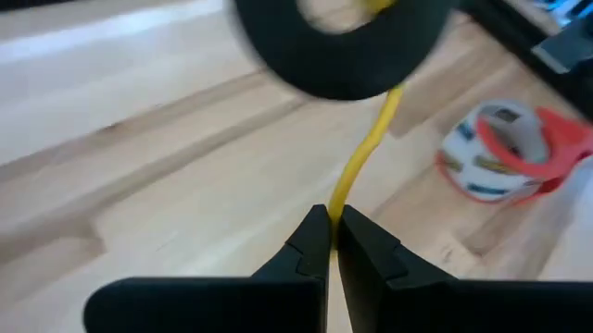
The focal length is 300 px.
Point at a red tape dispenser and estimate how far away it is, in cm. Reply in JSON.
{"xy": [510, 155], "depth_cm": 23.8}
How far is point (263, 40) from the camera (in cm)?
8.2
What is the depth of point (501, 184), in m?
0.251
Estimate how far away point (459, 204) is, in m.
0.274
